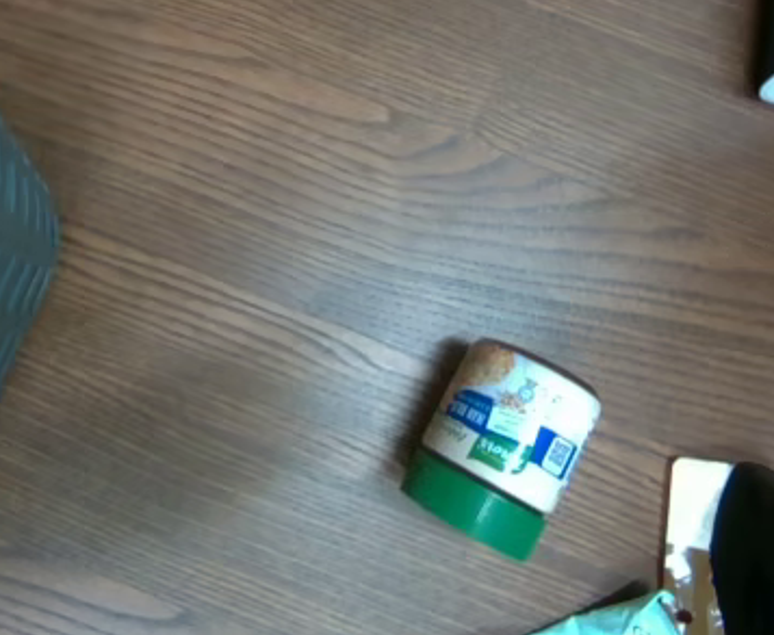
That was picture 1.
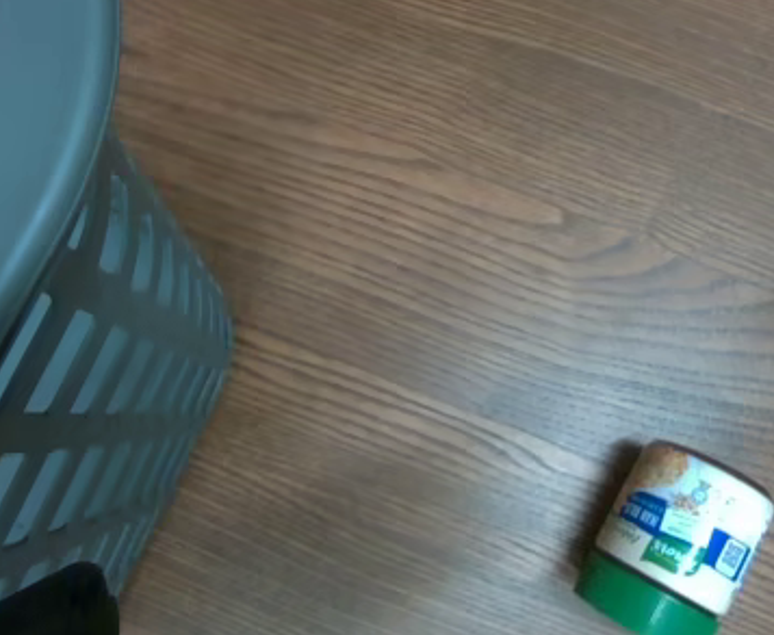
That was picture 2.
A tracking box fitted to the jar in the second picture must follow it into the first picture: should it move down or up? Up.
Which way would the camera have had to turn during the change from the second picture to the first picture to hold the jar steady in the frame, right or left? Left.
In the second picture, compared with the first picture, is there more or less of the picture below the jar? Less.
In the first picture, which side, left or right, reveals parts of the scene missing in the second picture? Right.
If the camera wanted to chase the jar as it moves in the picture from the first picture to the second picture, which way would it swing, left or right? Right.
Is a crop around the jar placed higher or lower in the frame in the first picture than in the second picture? Higher.
